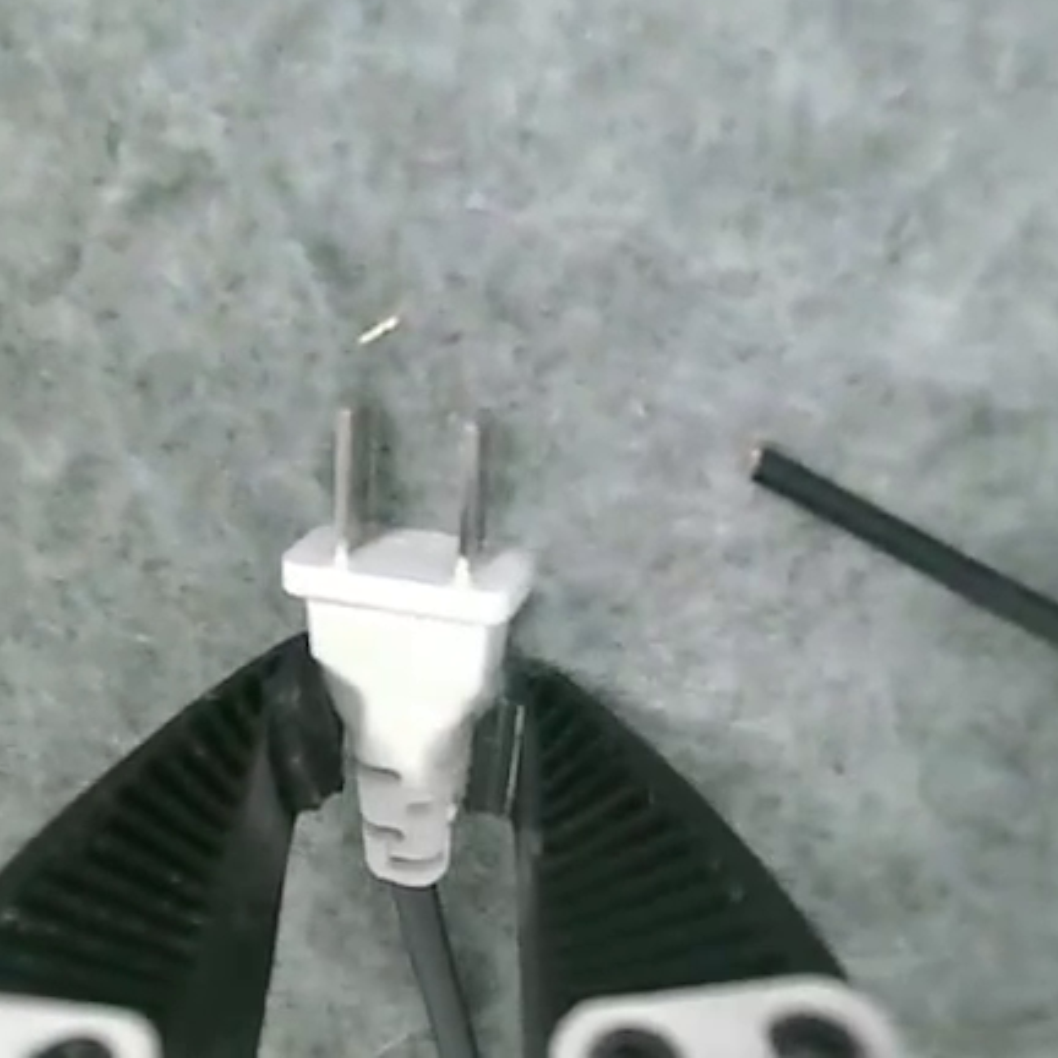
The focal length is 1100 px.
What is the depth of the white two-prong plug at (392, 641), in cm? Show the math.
Actual span ≈ 2.1 cm
Opposite edges: (306, 618), (502, 672)
Span in the image = √((502 - 306)² + (672 - 618)²) = 203 px
Depth = focal length · actual span / span in the image = 1100 · 2.1 / 203 = 11.4 cm
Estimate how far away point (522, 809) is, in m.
0.102
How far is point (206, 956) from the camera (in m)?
0.084
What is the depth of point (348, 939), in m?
0.142
